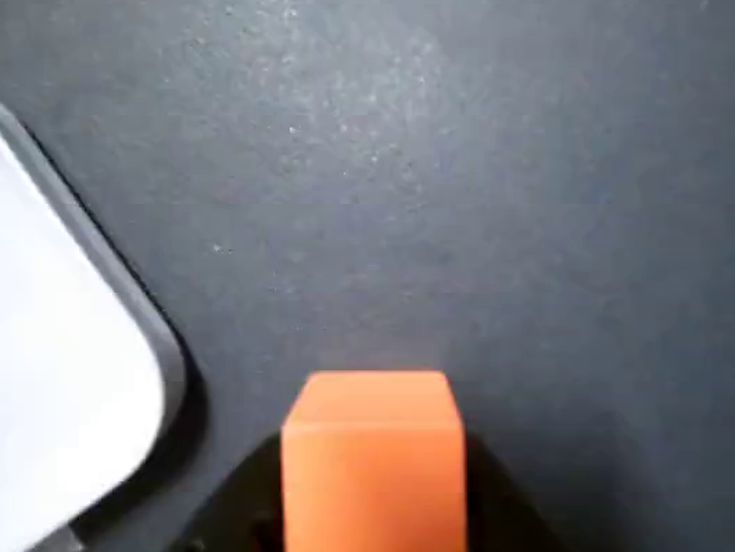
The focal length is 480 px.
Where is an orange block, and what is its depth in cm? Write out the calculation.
Pixel: (375, 473)
Edges: (282, 475), (466, 475)
Size in the image = 466 - 282 = 184 px
Real size ≈ 3.1 cm
Depth = focal length × real size / size in the image = 480 × 3.1 / 184 = 8.1 cm
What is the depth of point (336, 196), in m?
0.109
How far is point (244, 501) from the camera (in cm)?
8.6
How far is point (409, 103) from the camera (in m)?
0.106
